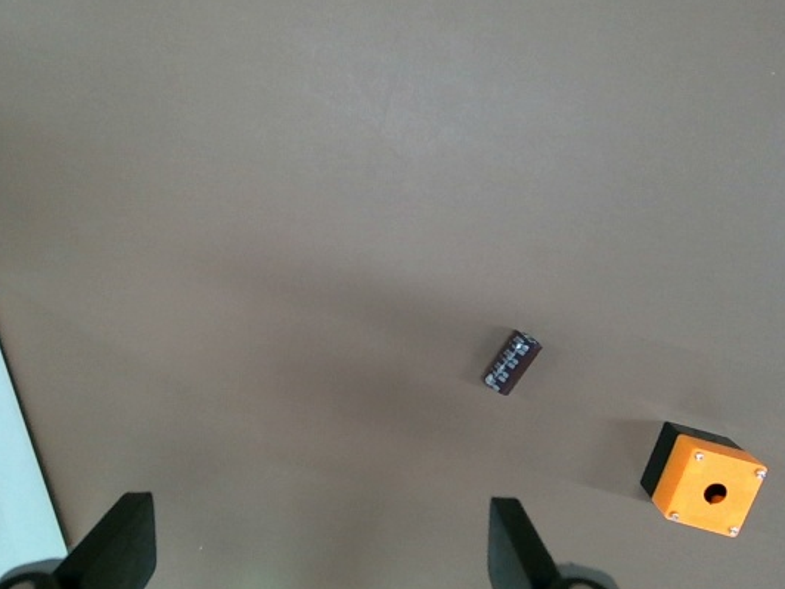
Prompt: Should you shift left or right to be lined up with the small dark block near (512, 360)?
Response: right

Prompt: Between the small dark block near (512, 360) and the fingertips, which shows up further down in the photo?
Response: the fingertips

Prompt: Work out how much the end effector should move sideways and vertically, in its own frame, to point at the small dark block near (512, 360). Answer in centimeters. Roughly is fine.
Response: 16 centimeters right; 4 centimeters down

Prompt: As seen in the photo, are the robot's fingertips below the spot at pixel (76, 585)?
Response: no

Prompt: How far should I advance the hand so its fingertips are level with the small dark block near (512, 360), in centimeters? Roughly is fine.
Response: 39 centimeters

